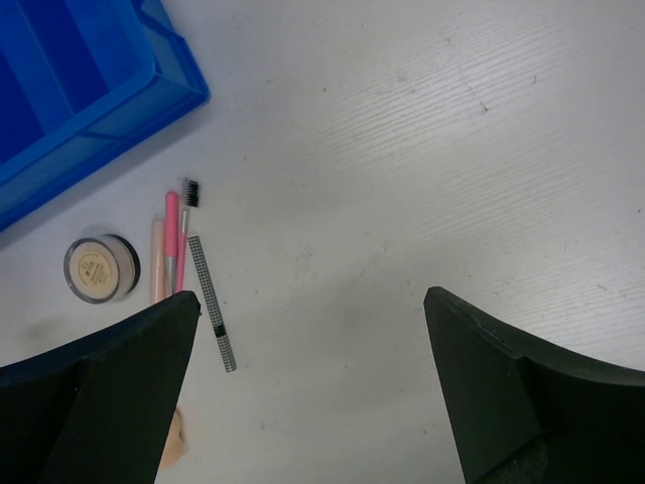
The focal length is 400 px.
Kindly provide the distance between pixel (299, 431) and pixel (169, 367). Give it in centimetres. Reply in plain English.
The distance of pixel (299, 431) from pixel (169, 367) is about 28 centimetres.
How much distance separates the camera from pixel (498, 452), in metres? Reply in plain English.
The distance between the lens and pixel (498, 452) is 0.09 metres.
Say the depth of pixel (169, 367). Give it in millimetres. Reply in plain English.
From the viewpoint of this photo, pixel (169, 367) is 122 millimetres away.
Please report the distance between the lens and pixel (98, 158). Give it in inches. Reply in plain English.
Looking through the camera, pixel (98, 158) is about 14 inches away.
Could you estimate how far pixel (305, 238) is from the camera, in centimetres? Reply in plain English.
The camera is separated from pixel (305, 238) by 34 centimetres.
